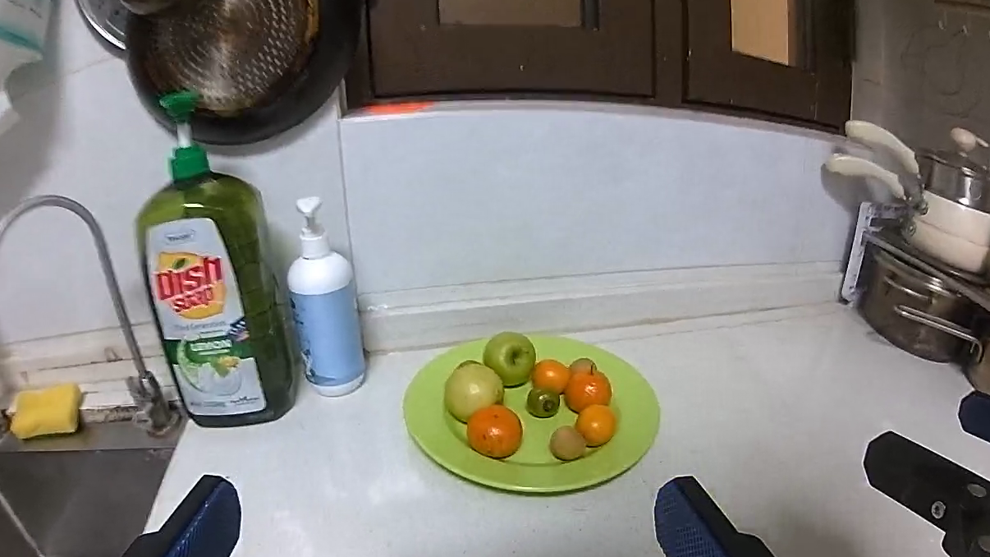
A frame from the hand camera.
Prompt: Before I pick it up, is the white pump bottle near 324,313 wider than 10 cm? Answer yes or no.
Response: No

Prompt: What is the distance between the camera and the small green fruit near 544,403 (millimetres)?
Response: About 424 mm.

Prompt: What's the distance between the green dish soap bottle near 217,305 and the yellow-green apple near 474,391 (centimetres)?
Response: Around 22.0 cm.

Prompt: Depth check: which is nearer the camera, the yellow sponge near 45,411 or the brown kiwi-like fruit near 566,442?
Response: Going with the brown kiwi-like fruit.

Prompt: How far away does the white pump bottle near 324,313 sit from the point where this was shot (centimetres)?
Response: Approximately 42.9 cm.

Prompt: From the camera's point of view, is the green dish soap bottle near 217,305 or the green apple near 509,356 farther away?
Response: Probably the green apple.

